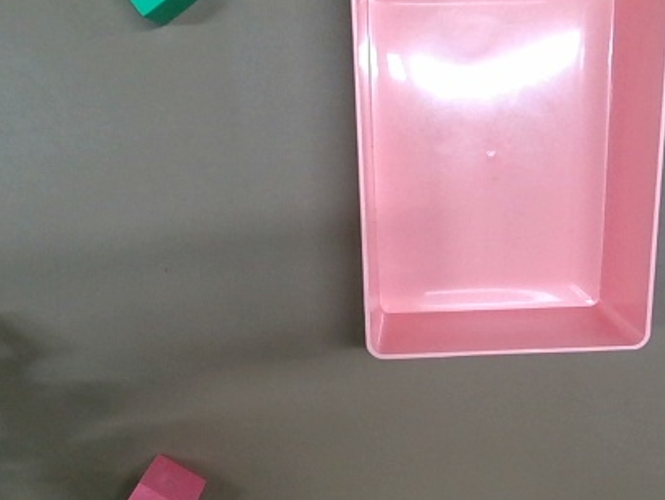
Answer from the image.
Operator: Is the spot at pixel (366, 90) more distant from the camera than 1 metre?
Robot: nope
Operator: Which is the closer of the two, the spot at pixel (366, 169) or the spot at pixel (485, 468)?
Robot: That would be the spot at pixel (366, 169).
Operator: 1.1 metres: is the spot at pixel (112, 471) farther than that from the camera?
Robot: nope
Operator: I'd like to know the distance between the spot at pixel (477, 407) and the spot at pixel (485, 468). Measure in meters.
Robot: ~0.072 metres
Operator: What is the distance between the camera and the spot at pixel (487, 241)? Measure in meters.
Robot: Looks like 0.602 metres.
